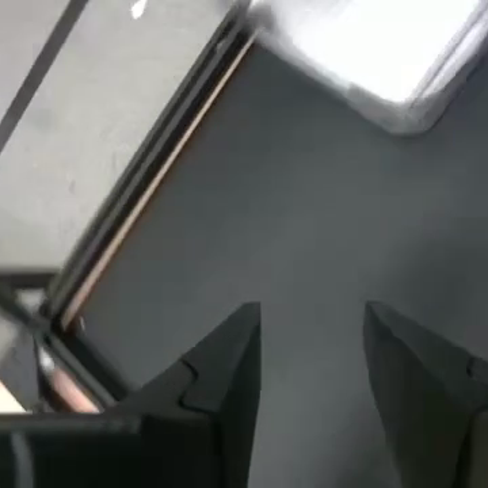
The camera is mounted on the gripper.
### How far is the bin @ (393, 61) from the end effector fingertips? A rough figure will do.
277 millimetres.

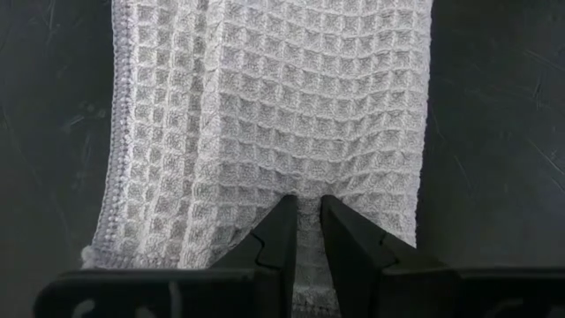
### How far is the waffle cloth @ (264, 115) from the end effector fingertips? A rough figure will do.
41 millimetres.

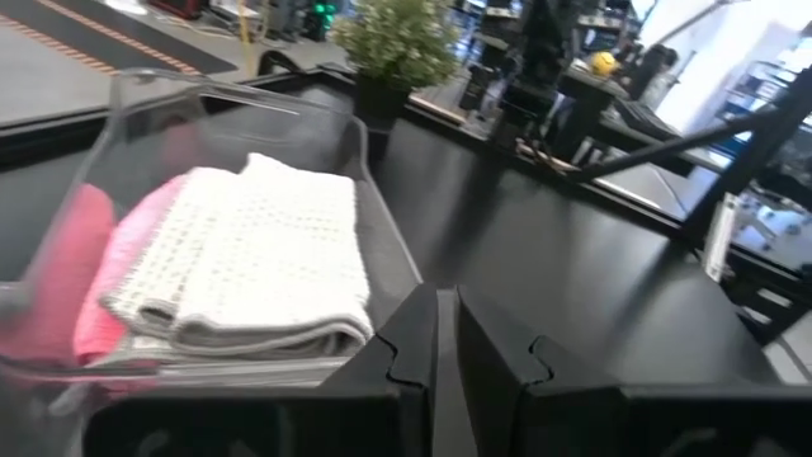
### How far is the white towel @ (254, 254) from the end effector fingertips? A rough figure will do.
151 millimetres.

